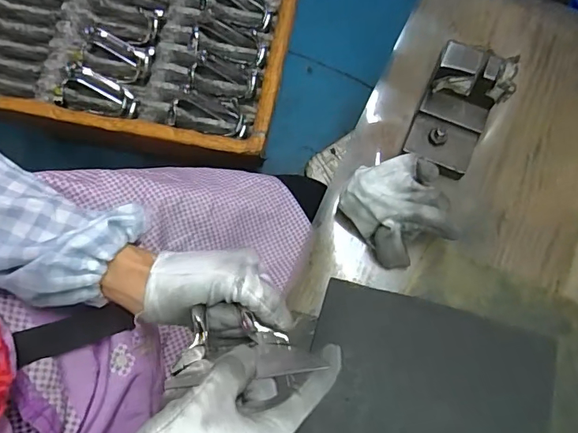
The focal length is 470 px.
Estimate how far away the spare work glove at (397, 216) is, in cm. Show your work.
Opposite edges: (355, 170), (409, 263)
True size ≈ 9.4 cm
Size in the image = √((409 - 355)² + (263 - 170)²) = 108 px
Distance = focal length × true size / size in the image = 470 × 9.4 / 108 = 40.9 cm
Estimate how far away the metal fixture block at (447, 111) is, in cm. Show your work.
Opposite edges: (491, 52), (441, 173)
True size ≈ 11.9 cm
Size in the image = √((491 - 441)² + (173 - 52)²) = 131 px
Distance = focal length × true size / size in the image = 470 × 11.9 / 131 = 42.7 cm
